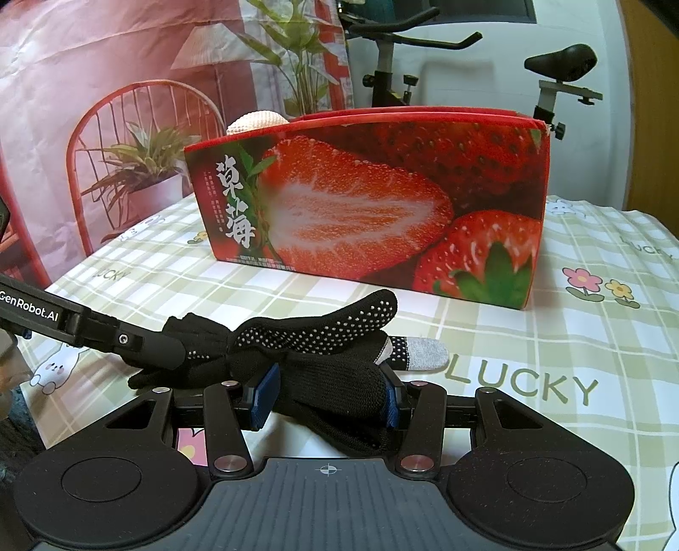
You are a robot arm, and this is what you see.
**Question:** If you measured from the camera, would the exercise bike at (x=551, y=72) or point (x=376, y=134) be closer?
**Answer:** point (x=376, y=134)

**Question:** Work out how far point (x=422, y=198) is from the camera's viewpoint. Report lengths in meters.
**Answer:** 0.188

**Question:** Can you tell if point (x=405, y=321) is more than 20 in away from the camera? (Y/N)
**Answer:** N.

